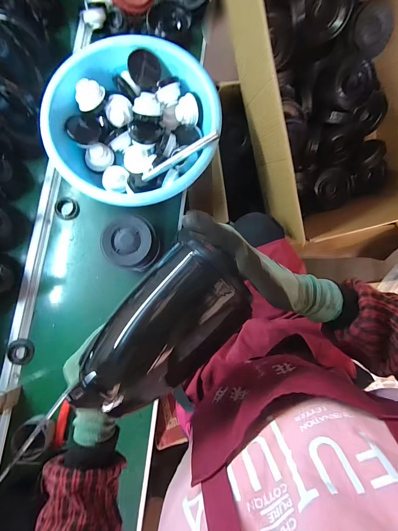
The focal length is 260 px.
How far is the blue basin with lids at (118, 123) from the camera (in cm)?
62.8
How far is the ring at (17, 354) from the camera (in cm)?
62.3
